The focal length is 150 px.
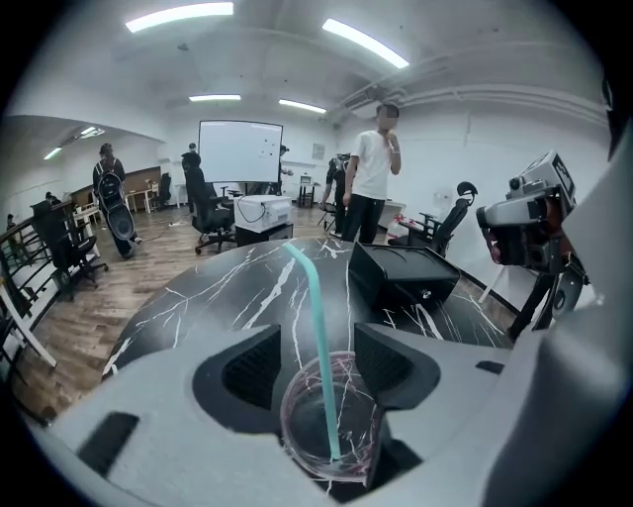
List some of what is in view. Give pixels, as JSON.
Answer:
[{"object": "cup", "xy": [301, 425]}, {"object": "straw", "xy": [315, 297]}]

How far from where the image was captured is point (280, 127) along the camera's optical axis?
1.85 metres

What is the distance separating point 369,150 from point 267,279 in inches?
56.19

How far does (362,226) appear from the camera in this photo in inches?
59.36

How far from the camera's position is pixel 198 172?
3.734 feet

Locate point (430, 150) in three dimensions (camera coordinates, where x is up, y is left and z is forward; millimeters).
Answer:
(2014, -2242, 2160)

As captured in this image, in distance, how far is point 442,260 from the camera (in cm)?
33.6

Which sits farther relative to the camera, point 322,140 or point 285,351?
point 322,140

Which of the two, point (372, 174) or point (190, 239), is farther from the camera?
point (190, 239)

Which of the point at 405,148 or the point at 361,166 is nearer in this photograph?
the point at 361,166

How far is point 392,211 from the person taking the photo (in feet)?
10.67

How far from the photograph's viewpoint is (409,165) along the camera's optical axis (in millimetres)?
2661

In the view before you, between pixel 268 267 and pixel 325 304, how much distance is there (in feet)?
0.56

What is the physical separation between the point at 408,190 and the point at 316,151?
361.0cm

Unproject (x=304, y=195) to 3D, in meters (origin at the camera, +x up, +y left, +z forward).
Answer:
(1.984, 0.436, 5.007)

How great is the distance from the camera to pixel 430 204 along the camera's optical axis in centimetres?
237.8

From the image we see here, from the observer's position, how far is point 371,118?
3.32 metres

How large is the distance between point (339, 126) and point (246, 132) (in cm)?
461.7
